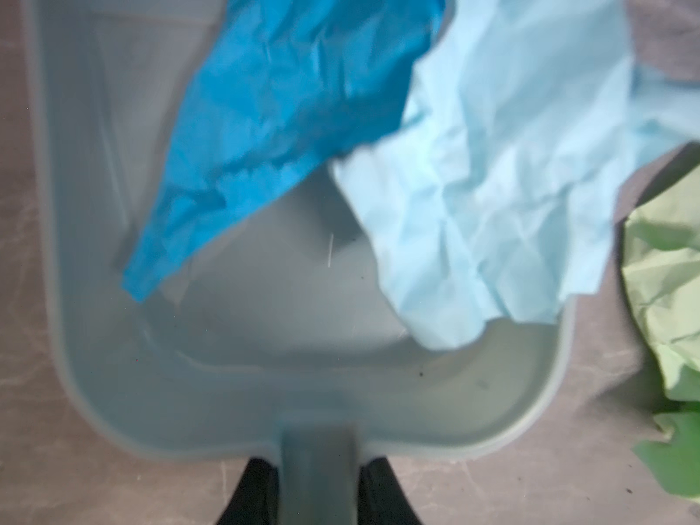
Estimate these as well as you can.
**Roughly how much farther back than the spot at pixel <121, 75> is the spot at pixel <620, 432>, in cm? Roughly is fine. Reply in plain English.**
6 cm more distance.

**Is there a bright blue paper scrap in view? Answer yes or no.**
yes

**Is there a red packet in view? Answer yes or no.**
no

